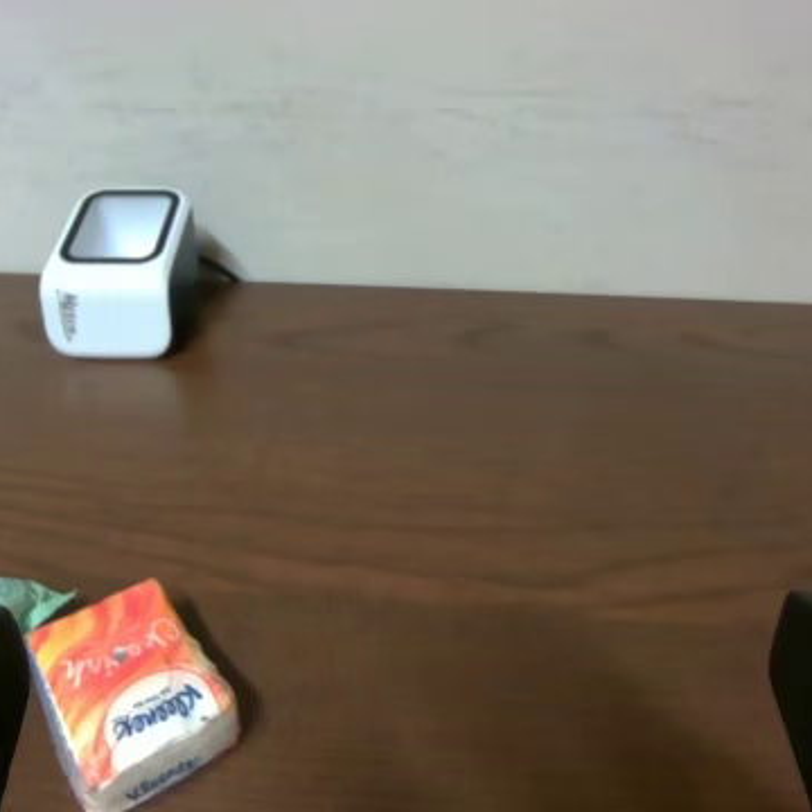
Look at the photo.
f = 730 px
[INFO] distance from fingertips to the orange packet: 0.176 m
